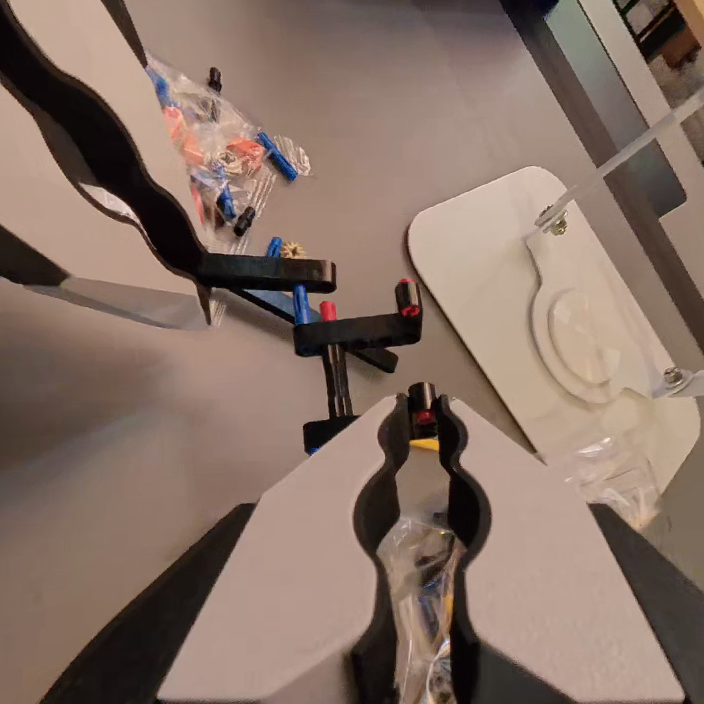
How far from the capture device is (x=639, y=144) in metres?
0.252

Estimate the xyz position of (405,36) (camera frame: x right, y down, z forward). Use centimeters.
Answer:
(3.8, -18.9, 37.3)

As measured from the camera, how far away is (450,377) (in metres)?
0.282

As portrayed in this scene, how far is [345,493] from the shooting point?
0.308 ft

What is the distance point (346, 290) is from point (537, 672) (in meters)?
0.229

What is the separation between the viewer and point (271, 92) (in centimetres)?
30.4

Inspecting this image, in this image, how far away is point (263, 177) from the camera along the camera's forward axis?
279 millimetres

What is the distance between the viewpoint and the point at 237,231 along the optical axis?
25.5cm

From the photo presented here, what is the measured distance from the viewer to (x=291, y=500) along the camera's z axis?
0.306ft

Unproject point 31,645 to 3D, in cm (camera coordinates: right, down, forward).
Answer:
(-9.8, 9.2, 16.5)

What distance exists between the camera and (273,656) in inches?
2.52

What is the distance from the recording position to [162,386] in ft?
0.715

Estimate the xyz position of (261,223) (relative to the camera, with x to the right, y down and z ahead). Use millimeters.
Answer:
(-39, -55, 269)
